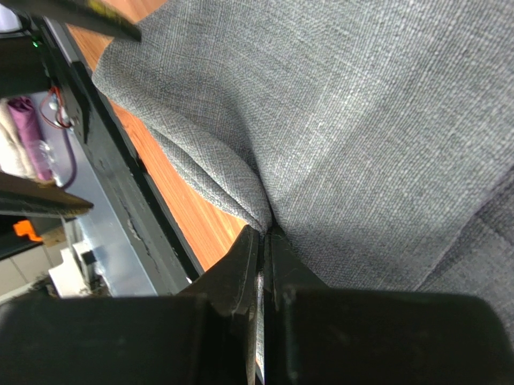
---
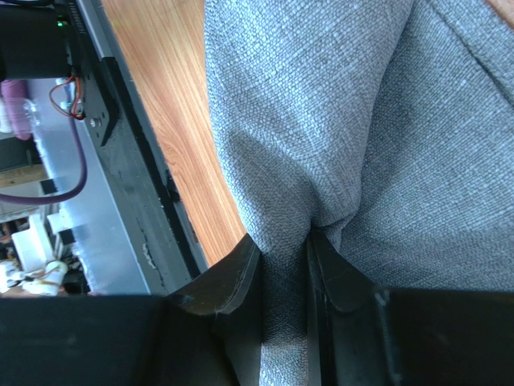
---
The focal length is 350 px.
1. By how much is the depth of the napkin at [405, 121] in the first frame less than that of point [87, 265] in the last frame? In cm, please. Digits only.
60
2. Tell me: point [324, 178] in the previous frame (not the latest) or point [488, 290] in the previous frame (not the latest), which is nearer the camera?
point [488, 290] in the previous frame (not the latest)
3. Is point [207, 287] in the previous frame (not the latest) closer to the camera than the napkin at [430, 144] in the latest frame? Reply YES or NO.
YES
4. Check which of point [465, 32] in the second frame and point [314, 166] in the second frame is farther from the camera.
point [314, 166] in the second frame
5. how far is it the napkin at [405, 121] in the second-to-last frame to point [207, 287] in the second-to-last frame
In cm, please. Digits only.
7
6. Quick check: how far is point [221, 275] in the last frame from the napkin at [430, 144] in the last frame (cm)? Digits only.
7
